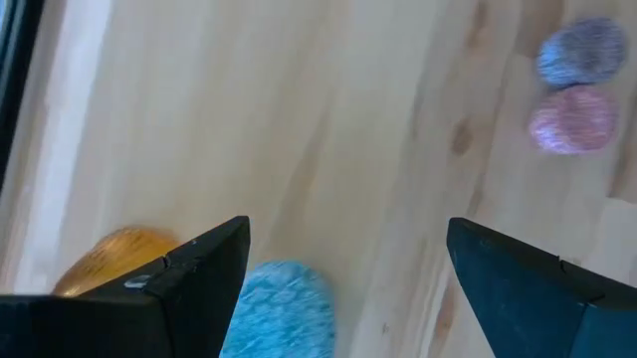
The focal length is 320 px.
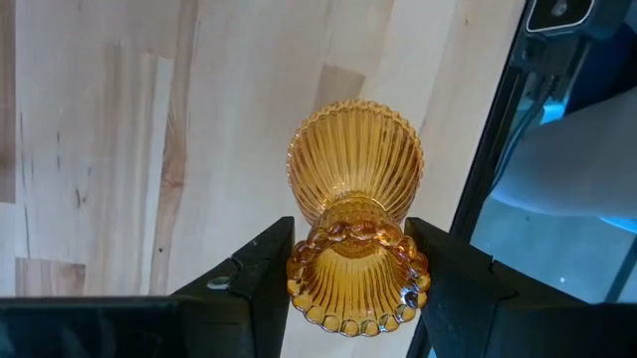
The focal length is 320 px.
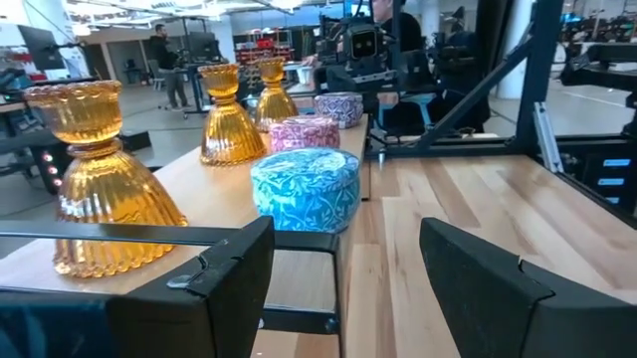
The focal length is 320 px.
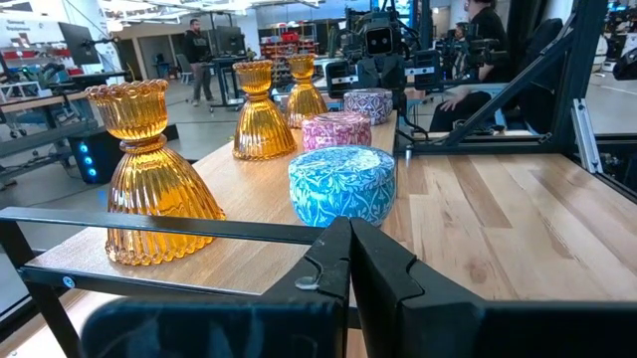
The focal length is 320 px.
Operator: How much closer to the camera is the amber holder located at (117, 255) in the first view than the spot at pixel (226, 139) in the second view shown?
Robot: 42 mm.
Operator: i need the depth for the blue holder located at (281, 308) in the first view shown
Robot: 155 mm.
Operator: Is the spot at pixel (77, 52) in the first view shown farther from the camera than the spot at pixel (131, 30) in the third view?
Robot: No.
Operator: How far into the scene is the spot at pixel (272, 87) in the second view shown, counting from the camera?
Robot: 217 mm.
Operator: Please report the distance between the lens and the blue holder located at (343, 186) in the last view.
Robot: 157 mm.
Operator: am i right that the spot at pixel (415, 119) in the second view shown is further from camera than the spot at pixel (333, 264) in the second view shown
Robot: Yes.
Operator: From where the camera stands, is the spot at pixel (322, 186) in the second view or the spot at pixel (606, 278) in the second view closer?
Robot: The spot at pixel (322, 186) in the second view.
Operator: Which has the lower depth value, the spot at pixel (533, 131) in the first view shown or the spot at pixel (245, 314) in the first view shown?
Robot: The spot at pixel (245, 314) in the first view shown.
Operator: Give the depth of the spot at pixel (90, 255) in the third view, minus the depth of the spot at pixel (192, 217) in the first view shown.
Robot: -43 mm.
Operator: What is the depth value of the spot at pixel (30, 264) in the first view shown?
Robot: 351 mm.
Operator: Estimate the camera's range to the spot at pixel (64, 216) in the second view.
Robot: 219 mm.
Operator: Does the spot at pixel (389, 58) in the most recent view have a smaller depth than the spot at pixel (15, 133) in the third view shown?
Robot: Yes.
